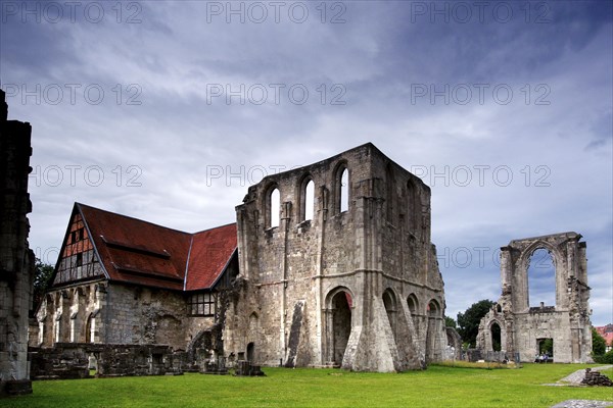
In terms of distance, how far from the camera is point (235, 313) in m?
35.2

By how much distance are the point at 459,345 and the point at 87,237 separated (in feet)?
99.1

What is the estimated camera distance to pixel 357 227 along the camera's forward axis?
31.7m

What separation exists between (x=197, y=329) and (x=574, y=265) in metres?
33.7

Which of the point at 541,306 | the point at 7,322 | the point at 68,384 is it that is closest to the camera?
the point at 7,322

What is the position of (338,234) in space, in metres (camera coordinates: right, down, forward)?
(1.82, 1.71, 33.12)

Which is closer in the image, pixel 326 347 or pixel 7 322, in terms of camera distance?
pixel 7 322

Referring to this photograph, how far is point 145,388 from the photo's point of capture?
1833cm

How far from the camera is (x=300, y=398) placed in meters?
14.9

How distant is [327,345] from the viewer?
32.5 metres

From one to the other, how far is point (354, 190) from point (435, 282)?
442 inches

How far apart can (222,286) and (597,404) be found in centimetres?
2723

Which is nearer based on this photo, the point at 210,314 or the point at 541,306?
the point at 210,314

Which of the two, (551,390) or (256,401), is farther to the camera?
(551,390)

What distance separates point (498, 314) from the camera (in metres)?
55.5

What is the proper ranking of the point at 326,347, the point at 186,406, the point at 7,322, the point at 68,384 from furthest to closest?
the point at 326,347 → the point at 68,384 → the point at 7,322 → the point at 186,406

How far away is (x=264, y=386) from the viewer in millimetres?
19297

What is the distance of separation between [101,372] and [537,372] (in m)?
22.0

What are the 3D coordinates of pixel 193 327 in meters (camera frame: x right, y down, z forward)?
(-7.27, 7.99, 37.66)

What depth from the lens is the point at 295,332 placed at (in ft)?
109

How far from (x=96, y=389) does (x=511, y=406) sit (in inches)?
469

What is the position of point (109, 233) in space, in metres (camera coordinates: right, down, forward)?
(-12.38, 1.83, 36.81)

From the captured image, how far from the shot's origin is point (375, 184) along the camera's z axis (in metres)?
32.0
